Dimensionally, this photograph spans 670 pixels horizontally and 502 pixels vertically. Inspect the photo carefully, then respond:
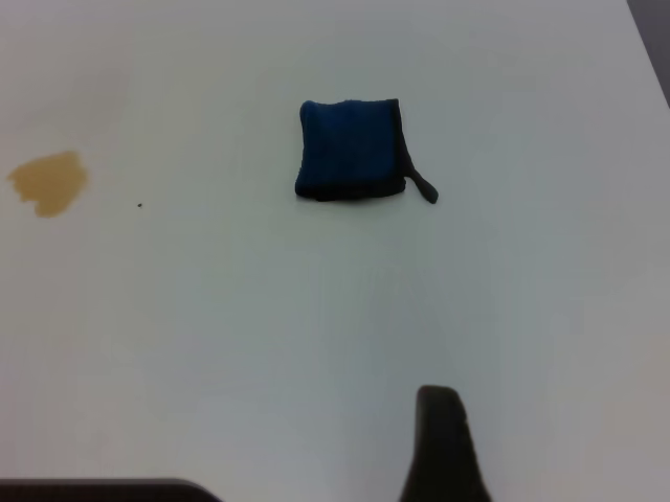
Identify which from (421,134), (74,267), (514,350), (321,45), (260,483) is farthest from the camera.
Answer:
(321,45)

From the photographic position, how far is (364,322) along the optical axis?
1.702 ft

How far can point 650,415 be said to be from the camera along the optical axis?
1.560 feet

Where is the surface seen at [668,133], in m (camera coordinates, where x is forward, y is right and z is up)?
(0.621, 0.328, 0.119)

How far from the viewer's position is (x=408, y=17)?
71.8cm

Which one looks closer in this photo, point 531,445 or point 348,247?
point 531,445

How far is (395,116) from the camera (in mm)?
620

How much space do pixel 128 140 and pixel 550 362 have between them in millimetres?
437

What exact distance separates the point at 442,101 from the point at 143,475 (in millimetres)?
443

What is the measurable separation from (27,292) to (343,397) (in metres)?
0.280

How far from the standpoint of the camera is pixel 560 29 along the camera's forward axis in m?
0.704

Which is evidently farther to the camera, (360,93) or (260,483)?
(360,93)

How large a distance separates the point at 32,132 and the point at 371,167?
337 millimetres

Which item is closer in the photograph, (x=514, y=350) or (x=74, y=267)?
(x=514, y=350)

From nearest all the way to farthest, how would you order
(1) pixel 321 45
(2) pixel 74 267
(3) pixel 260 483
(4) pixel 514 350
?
(3) pixel 260 483 < (4) pixel 514 350 < (2) pixel 74 267 < (1) pixel 321 45

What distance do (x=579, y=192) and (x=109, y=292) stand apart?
42.5cm

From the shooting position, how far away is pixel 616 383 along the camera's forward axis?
0.489 m

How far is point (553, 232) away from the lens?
0.562 metres

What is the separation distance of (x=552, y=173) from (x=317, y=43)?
28.8 cm

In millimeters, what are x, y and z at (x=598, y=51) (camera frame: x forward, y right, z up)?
(684, 286, 218)

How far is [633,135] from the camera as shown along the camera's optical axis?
620mm

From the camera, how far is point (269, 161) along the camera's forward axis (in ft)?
2.006

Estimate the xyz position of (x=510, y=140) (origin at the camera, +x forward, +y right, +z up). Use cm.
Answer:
(62.0, 17.5, 11.3)
